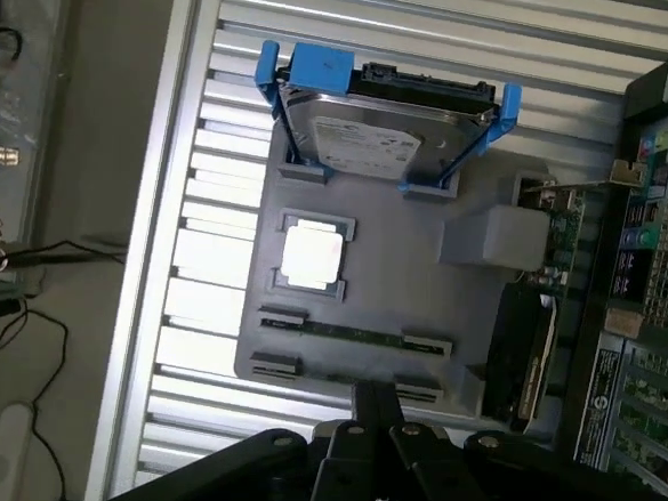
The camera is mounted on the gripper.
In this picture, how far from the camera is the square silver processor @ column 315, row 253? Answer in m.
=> About 0.335 metres from the camera.
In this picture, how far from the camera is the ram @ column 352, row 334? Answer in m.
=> About 0.344 metres from the camera.
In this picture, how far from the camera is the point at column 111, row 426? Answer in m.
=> About 0.357 metres from the camera.
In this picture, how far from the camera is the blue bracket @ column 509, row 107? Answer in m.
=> About 0.188 metres from the camera.
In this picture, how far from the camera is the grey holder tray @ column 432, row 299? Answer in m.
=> About 0.345 metres from the camera.
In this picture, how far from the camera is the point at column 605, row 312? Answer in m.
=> About 0.332 metres from the camera.
